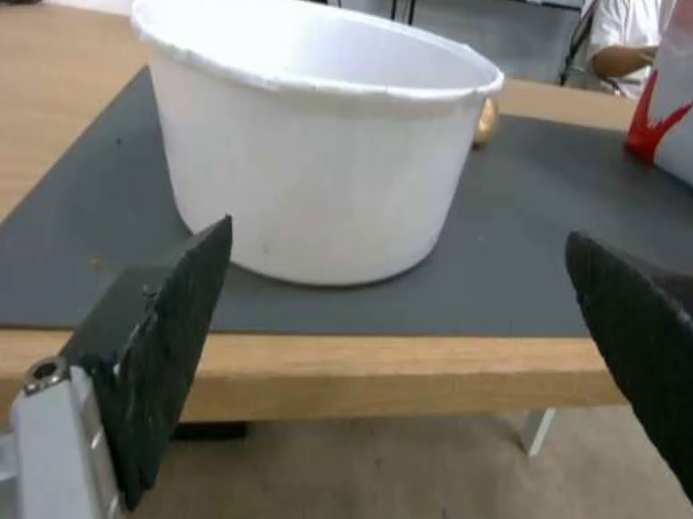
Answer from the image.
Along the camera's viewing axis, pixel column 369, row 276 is 26.9 centimeters out.
